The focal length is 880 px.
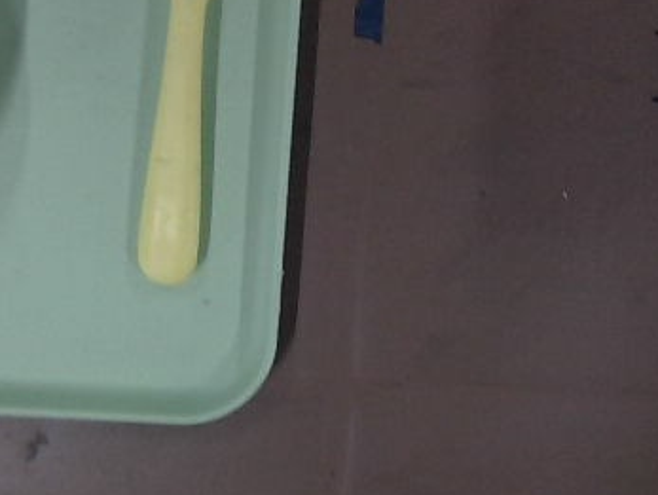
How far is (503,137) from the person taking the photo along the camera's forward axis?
332mm

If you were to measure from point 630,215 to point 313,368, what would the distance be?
0.440 feet

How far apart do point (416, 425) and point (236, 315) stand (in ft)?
0.274

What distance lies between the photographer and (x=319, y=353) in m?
0.341

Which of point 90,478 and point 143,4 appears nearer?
point 143,4

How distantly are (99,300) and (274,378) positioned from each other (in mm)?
73

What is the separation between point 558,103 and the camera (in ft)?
1.086

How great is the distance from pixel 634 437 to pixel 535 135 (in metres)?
0.127

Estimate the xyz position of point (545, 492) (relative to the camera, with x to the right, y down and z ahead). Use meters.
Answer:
(0.086, 0.098, 0.357)

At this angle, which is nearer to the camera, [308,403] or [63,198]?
[63,198]

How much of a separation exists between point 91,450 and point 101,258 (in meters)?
0.077

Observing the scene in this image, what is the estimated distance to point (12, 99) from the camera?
0.316 metres

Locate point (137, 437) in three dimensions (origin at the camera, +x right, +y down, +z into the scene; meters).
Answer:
(-0.075, 0.074, 0.342)

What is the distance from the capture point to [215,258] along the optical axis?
1.086 feet

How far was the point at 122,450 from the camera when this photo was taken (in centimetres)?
34.3

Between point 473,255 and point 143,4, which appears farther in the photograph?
point 473,255

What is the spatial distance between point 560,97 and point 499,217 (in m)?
0.049

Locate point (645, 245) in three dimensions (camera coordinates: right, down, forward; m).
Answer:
(0.121, -0.001, 0.343)

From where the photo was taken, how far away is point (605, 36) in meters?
0.328

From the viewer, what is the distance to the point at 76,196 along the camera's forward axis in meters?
0.324

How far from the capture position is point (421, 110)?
328 millimetres
